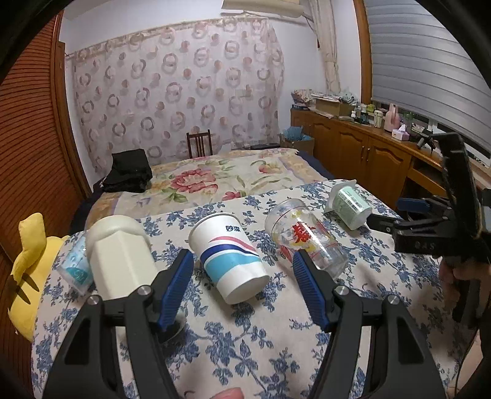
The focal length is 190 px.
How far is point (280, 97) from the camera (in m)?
1.85
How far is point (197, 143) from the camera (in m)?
1.86
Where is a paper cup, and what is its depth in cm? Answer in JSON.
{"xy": [232, 263], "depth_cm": 16.8}
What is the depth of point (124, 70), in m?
1.20
